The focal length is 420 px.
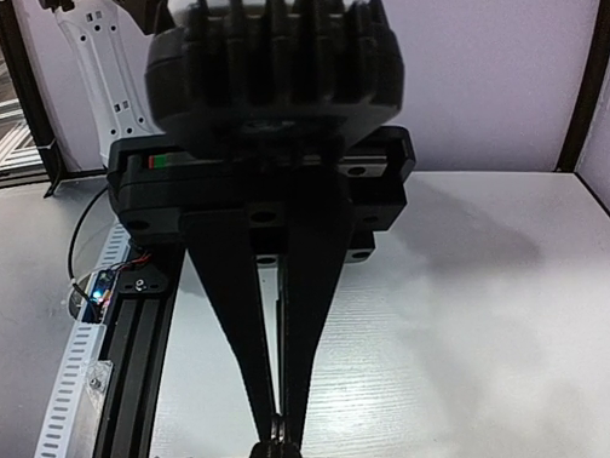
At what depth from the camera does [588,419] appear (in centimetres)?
34.1

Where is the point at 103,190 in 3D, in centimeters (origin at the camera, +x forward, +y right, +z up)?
(65.6, -34.7, 6.9)

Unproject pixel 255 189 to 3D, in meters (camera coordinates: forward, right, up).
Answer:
(0.116, -0.014, 0.011)

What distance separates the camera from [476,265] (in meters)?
0.520

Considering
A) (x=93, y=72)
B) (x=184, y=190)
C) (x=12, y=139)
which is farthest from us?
(x=12, y=139)

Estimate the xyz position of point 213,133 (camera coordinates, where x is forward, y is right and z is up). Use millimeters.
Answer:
(66, -15, 16)

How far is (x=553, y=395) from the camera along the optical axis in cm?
37.0

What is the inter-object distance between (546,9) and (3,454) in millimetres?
984

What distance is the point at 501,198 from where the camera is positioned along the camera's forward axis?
2.080ft

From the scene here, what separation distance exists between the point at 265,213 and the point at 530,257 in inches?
20.81

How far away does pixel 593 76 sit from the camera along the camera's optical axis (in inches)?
24.42

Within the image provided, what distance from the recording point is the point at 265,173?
4.59 inches

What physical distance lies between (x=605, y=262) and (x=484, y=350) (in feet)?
0.948

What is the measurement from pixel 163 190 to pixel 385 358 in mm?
362

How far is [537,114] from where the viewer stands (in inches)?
26.92

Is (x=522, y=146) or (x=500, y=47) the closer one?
(x=500, y=47)

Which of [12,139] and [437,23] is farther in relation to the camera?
[12,139]

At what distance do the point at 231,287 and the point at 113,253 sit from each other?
50.1cm

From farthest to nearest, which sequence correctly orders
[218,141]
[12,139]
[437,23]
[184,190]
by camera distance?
[12,139] > [437,23] > [184,190] > [218,141]

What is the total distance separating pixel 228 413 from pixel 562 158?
2.578 feet

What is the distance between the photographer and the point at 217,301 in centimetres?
11.4

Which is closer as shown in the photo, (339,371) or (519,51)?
(339,371)

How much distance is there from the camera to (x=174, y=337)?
442 mm
